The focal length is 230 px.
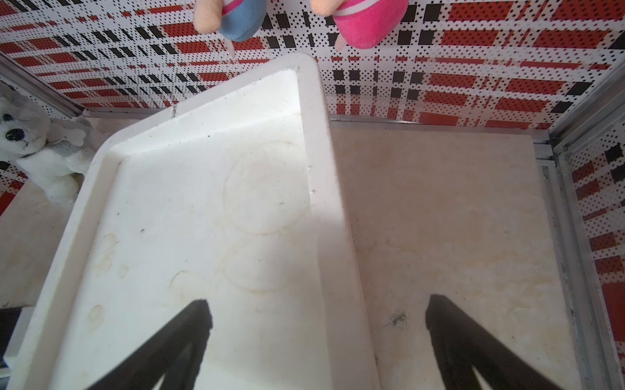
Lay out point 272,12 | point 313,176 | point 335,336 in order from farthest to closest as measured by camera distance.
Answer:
point 272,12
point 313,176
point 335,336

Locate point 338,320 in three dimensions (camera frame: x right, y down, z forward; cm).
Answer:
(1.1, 4.8, 9.5)

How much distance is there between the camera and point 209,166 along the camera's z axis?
0.18 m

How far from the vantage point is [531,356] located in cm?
28.2

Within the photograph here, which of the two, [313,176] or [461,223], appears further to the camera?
[461,223]

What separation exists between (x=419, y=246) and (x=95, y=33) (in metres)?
0.70

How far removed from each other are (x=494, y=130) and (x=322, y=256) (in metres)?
0.48

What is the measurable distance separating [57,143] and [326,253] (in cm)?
63.4

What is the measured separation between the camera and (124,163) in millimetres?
207

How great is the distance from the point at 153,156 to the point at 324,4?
0.20m

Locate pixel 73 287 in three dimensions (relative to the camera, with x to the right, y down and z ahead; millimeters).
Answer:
(-170, 61, 166)

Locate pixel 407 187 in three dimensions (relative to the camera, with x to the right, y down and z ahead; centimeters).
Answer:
(16.8, -1.3, 40.1)

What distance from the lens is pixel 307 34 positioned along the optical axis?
0.37 meters

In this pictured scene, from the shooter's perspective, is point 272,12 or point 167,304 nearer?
point 167,304

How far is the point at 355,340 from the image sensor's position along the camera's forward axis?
0.09 metres

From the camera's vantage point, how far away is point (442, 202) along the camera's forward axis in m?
0.38

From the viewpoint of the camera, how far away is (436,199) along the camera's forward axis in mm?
381

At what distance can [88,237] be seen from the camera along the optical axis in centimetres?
18.0

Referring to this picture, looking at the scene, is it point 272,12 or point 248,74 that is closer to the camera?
point 248,74

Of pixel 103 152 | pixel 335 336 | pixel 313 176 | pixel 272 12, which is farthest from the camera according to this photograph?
pixel 272 12

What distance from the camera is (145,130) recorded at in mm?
189

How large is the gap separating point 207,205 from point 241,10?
0.721 ft

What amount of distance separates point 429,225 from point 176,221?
350 mm
